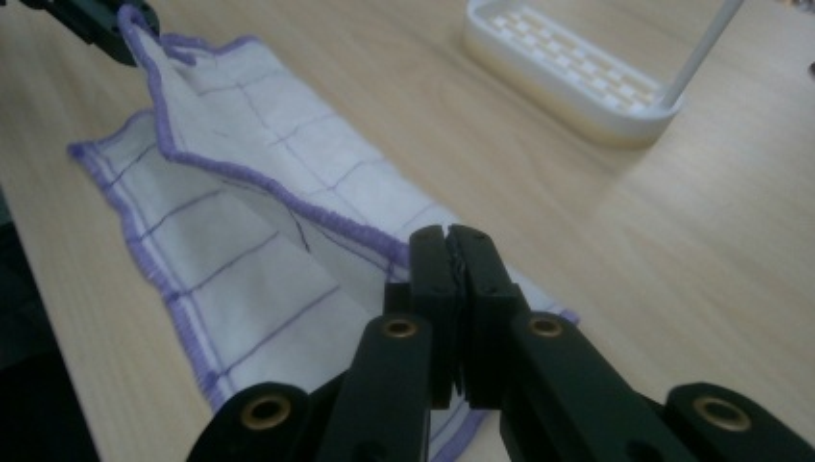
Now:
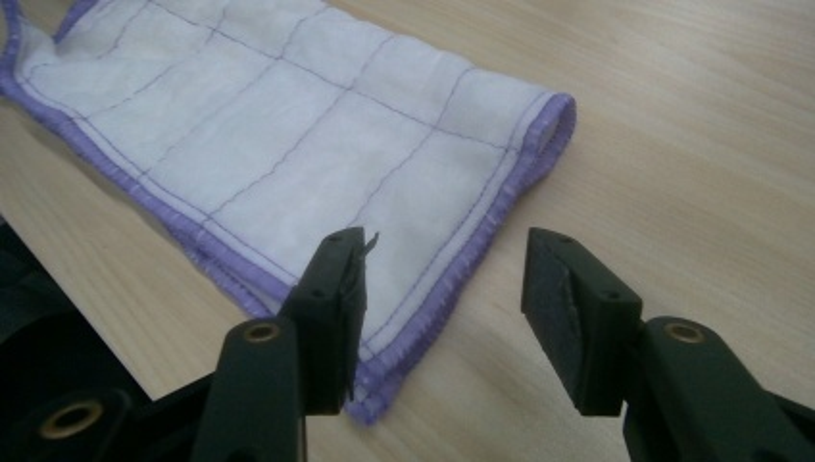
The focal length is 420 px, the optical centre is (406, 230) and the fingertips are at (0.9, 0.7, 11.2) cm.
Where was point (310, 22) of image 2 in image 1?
[367, 167]
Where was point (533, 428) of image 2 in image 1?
out of view
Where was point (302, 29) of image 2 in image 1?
[359, 171]
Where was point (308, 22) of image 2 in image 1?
[365, 166]
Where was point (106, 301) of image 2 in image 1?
[107, 401]
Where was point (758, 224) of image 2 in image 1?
out of view
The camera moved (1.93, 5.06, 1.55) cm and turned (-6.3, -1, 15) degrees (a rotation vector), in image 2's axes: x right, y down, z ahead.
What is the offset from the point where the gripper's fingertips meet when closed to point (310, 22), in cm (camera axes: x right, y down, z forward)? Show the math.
Match in image 1: (367, 167)
Lens distortion: small
With the camera's turn undone = (367, 167) rotated by (6.3, 1, -15) degrees = (352, 131)
Disparity in y = 131 - 22 = 109 px
Pixels from centre = 131 - 230 = -99 px
Depth = (focal length * move down - pixels from centre * move ahead) / disparity = (420 * 5.06 - (-99) * 1.55) / 109 = (2125.2 - (-153.45)) / 109 = 2278.65 / 109 = 20.9 cm
Right of the camera ≈ -4.8 cm
Down from the camera ≈ -10.5 cm
From the fingertips = (right, down, depth) - fingertips = (-4.8, -10.5, 20.9) - (0.9, 0.7, 11.2) = (-5.7, -11.2, 9.7) cm
Would the fingertips close on that exact spot? no
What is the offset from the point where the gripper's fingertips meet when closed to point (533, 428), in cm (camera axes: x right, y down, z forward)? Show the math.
Match in image 1: out of view, so can't triangulate
Depth ≈ 12.2 cm
Right of the camera = (x - centre x) * depth / focal length = (533 - 406) * 12.2 / 420 = 3.7 cm
Down from the camera = (y - centre y) * depth / focal length = (428 - 230) * 12.2 / 420 = 5.8 cm
From the fingertips = (right, down, depth) - fingertips = (3.7, 5.8, 12.2) - (0.9, 0.7, 11.2) = (2.8, 5.1, 1.0) cm
Would the fingertips close on that exact spot? no
